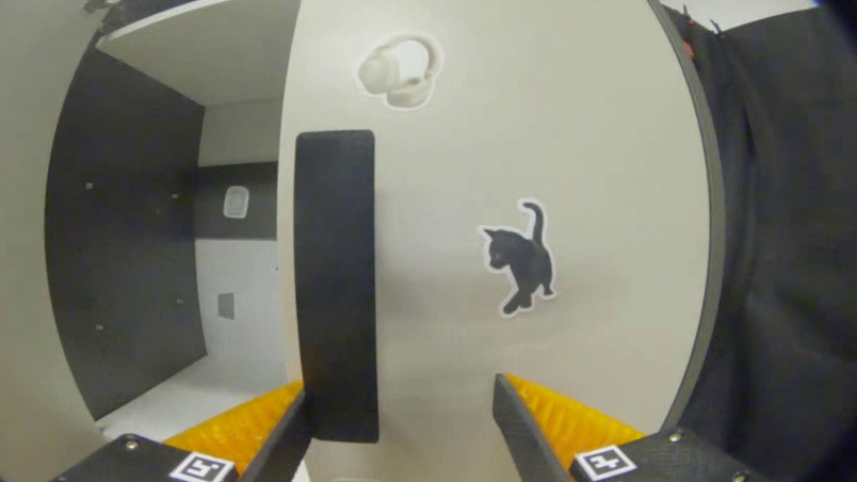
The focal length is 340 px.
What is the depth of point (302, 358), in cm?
12.4
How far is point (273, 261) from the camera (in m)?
0.445
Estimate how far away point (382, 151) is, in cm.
14.9
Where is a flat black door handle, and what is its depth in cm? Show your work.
Pixel: (335, 277)
Edges: (295, 287), (375, 286)
Size in the image = sqrt((375 - 295)^2 + (287 - 286)^2) = 80 px
Real size ≈ 3.0 cm
Distance = focal length * real size / size in the image = 340 * 3.0 / 80 = 12.8 cm
